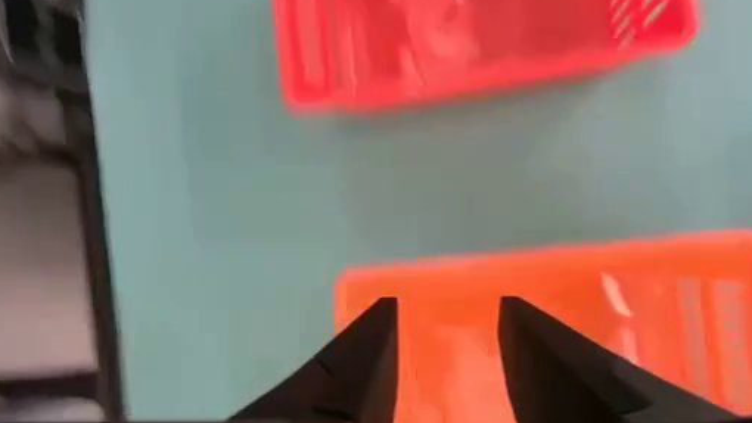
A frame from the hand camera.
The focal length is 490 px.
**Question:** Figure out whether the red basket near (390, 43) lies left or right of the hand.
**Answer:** left

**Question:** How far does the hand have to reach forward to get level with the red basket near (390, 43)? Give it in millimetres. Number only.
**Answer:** 154

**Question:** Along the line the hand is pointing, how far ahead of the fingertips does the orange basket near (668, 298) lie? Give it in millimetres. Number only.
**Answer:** 90

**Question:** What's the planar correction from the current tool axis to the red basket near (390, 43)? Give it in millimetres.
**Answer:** 22 to the left / 62 up

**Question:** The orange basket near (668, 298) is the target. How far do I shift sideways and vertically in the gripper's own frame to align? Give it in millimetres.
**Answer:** 99 to the right / 41 down

